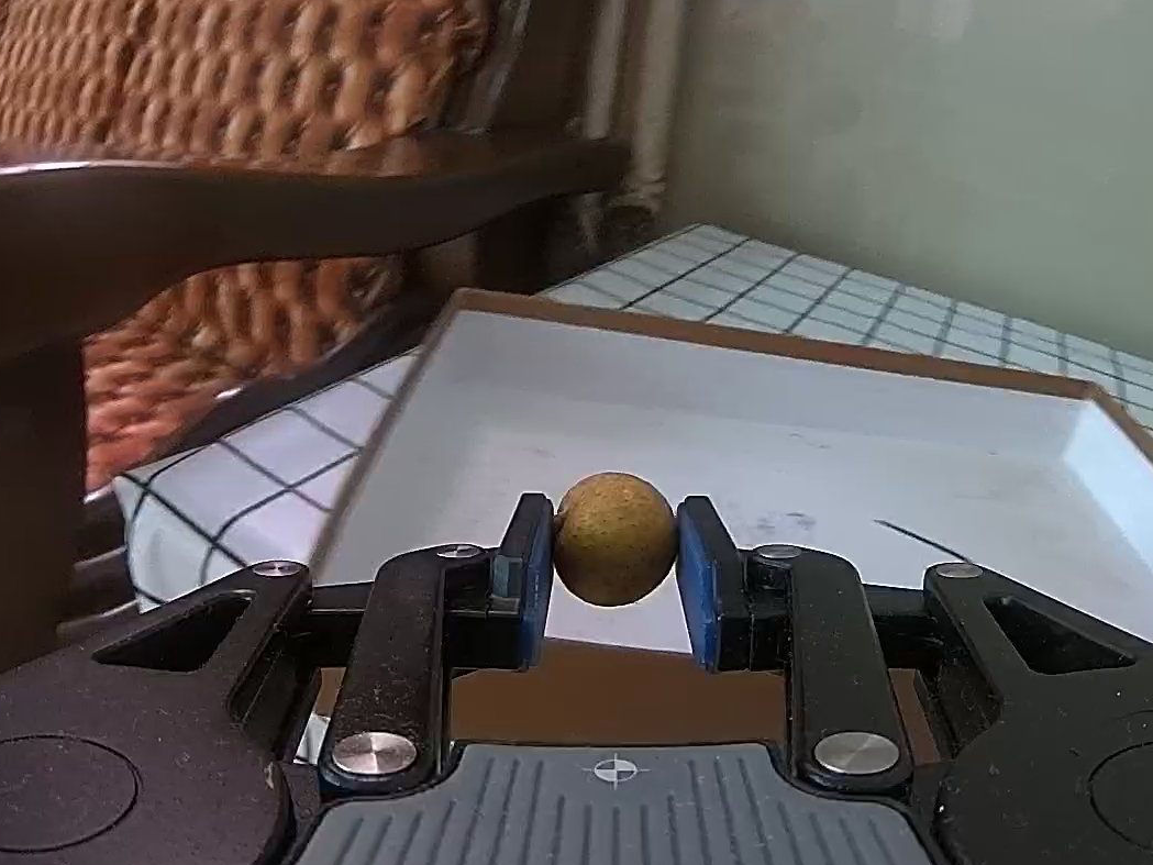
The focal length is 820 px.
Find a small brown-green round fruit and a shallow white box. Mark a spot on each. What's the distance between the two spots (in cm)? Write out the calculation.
Small brown-green round fruit: at (614, 539), depth ~ 12.7 cm
Shallow white box: at (838, 440), depth ~ 38.0 cm
Offset across the image ~ 10.8 cm
Depth offset = 38.0 - 12.7 = 25.3 cm
Distance = sqrt(offset across the image**2 + depth offset**2) = sqrt(10.8**2 + 25.3**2) = 27.5 cm
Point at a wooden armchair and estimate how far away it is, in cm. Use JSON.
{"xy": [178, 110], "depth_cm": 73.1}
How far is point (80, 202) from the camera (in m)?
0.27
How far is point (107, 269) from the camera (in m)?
0.29
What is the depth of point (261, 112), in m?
0.68
